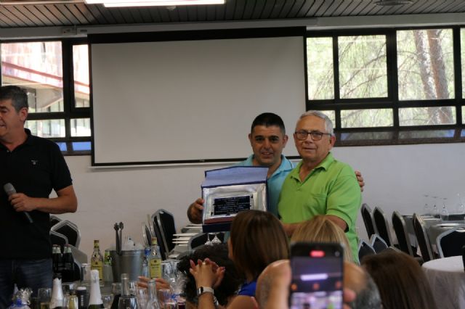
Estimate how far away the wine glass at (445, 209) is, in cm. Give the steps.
Opposite edges: (445, 198), (444, 220)
True size ≈ 25.6 cm
Size in the image = √((445 − 444)² + (220 − 198)²) = 22 px
Focal length ≈ 740 px
Distance = focal length × true size / size in the image = 740 × 25.6 / 22 = 861.1 cm
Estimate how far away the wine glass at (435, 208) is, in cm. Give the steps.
Opposite edges: (433, 196), (436, 217)
True size ≈ 26.3 cm
Size in the image = √((436 − 433)² + (217 − 196)²) = 21 px
Distance = focal length × true size / size in the image = 740 × 26.3 / 21 = 926.8 cm
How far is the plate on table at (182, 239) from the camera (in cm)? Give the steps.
Opposite edges: (172, 239), (190, 238)
True size ≈ 16.7 cm
Size in the image = √((190 − 172)² + (239 − 238)²) = 18 px
Distance = focal length × true size / size in the image = 740 × 16.7 / 18 = 686.6 cm
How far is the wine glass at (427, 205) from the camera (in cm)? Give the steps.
Opposite edges: (427, 194), (427, 214)
True size ≈ 25.1 cm
Size in the image = 214 − 194 = 20 px
Distance = focal length × true size / size in the image = 740 × 25.1 / 20 = 928.7 cm
